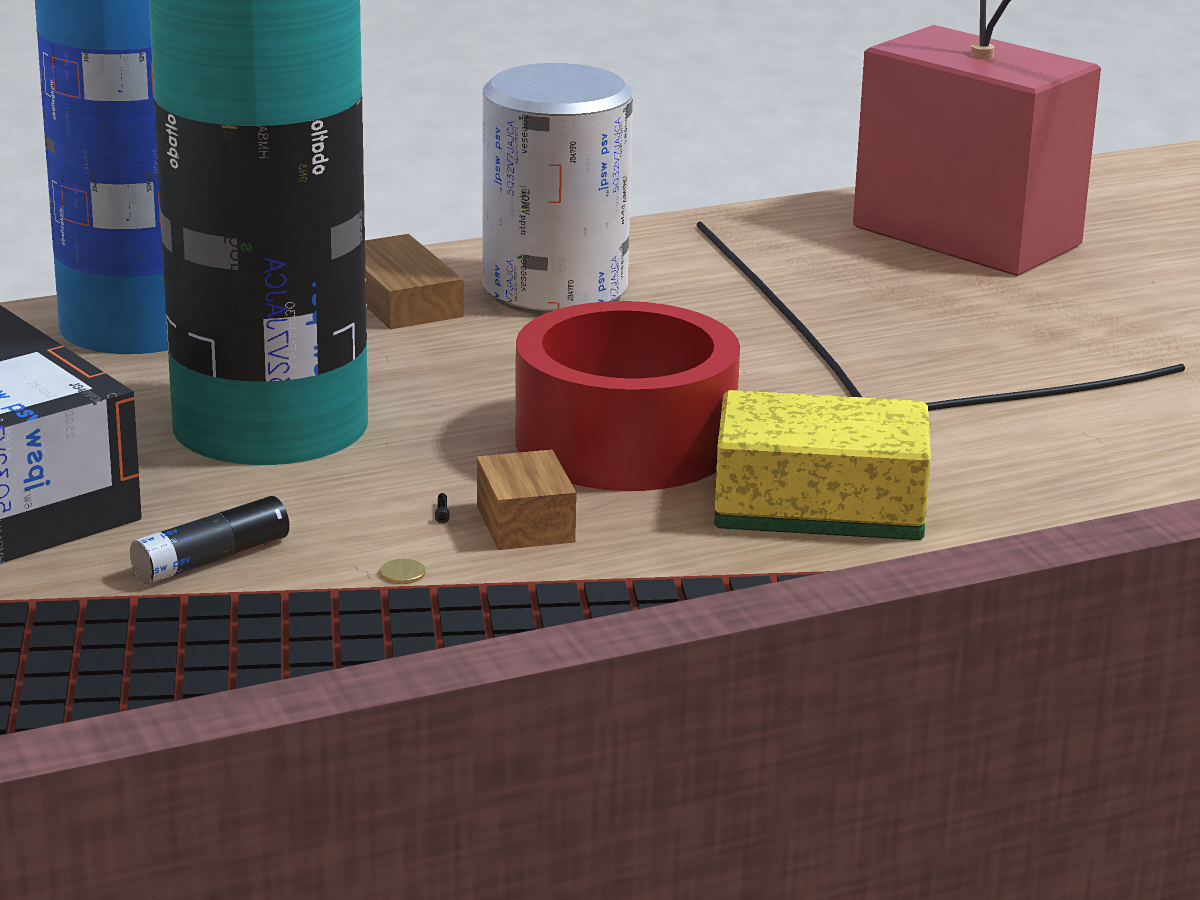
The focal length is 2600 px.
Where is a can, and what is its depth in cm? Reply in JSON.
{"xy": [556, 186], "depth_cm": 126.3}
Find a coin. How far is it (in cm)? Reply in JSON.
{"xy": [402, 571], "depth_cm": 104.6}
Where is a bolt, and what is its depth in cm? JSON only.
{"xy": [442, 509], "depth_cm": 108.7}
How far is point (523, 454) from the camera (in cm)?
109.8
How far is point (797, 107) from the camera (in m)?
3.58
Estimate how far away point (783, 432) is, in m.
1.08
